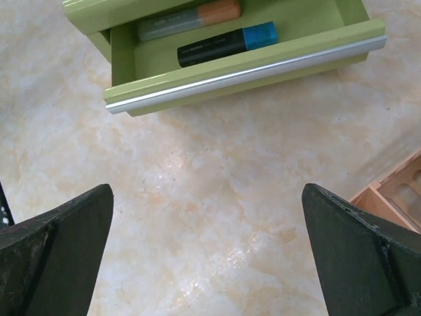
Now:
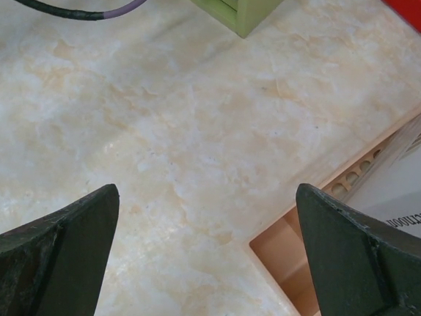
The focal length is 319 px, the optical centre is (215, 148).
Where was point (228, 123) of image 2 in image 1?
[285, 113]
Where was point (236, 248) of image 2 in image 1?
[300, 246]
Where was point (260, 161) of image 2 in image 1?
[323, 150]
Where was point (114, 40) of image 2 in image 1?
hidden
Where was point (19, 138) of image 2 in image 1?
[83, 142]
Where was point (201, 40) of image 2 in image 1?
hidden
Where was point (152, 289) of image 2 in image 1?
[210, 290]
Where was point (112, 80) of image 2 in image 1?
hidden
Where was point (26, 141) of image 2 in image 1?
[88, 144]
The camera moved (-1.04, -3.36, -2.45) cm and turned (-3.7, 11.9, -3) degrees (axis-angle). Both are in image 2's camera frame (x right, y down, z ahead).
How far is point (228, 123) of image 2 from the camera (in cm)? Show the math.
In image 1: (285, 113)
Lens distortion: small
Corrected for the turn = (285, 113) rotated by (3.7, -11.9, 3) degrees = (220, 95)
Shift in y = 95 - 123 = -28 px
Pixels from centre = 95 - 148 = -53 px
Depth = (focal length * move down - pixels from centre * move ahead) / shift = (319 * (-3.36) - (-53) * (-2.45)) / (-28) = (-1071.84 - 129.85) / (-28) = -1201.69 / (-28) = 42.9 cm
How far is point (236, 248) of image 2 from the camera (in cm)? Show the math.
In image 1: (300, 246)
Lens distortion: small
Corrected for the turn = (300, 246) rotated by (3.7, -11.9, 3) degrees = (227, 224)
Shift in y = 224 - 248 = -24 px
Pixels from centre = 224 - 148 = 76 px
Depth = (focal length * move down - pixels from centre * move ahead) / shift = (319 * (-3.36) - 76 * (-2.45)) / (-24) = (-1071.84 - (-186.2)) / (-24) = -885.64 / (-24) = 36.9 cm
